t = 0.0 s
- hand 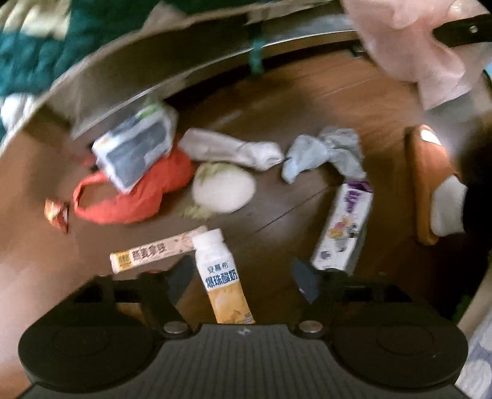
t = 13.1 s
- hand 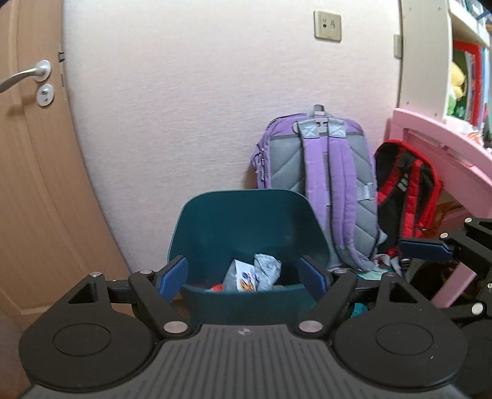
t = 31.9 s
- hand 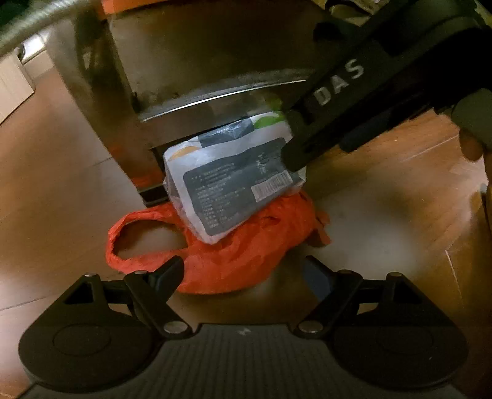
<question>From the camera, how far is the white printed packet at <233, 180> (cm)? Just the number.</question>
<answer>16.9</answer>
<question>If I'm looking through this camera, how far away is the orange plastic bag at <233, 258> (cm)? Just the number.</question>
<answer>16.4</answer>
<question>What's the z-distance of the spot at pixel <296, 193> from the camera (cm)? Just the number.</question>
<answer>18.0</answer>
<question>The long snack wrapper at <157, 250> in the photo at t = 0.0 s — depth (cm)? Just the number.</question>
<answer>28.9</answer>
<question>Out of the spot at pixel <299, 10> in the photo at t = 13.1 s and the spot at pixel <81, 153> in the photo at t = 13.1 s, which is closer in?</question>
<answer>spot at pixel <299, 10> in the photo at t = 13.1 s</answer>
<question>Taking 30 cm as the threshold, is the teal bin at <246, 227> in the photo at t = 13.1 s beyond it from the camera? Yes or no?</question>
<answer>Yes.</answer>
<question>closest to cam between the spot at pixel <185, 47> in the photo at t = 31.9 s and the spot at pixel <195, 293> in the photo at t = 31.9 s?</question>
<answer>spot at pixel <185, 47> in the photo at t = 31.9 s</answer>
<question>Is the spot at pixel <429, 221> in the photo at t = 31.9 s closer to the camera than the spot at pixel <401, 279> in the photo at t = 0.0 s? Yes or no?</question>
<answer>Yes.</answer>
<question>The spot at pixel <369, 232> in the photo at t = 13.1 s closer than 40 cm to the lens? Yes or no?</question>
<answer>No.</answer>
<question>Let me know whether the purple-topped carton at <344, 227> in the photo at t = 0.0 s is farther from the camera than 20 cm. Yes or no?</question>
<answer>Yes.</answer>
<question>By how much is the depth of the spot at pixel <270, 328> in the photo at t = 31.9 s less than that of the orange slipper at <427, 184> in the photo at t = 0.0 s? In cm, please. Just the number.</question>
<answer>27.5</answer>
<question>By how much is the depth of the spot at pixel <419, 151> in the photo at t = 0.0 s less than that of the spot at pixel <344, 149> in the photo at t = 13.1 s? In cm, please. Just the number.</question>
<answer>16.9</answer>
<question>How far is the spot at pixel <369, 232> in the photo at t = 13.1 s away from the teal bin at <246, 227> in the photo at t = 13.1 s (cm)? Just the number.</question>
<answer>35.7</answer>
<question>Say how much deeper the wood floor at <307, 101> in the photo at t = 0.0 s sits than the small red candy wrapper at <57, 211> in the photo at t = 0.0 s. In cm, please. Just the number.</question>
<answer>9.1</answer>
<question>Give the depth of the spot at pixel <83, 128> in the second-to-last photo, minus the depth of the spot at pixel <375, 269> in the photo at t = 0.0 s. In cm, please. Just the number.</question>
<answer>16.3</answer>
